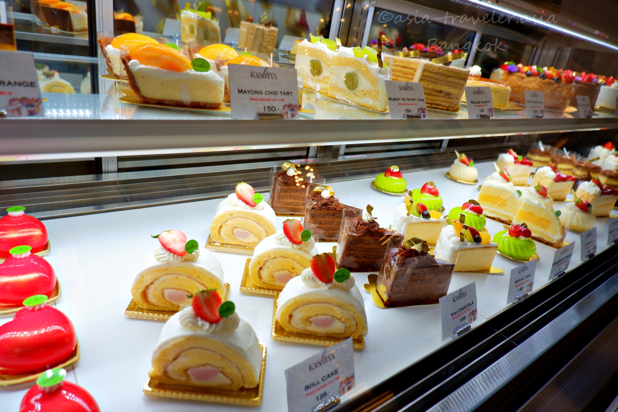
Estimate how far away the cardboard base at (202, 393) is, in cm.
35.2
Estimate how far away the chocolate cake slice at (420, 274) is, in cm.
50.8
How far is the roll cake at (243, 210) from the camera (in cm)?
52.7
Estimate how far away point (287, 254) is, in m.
0.491
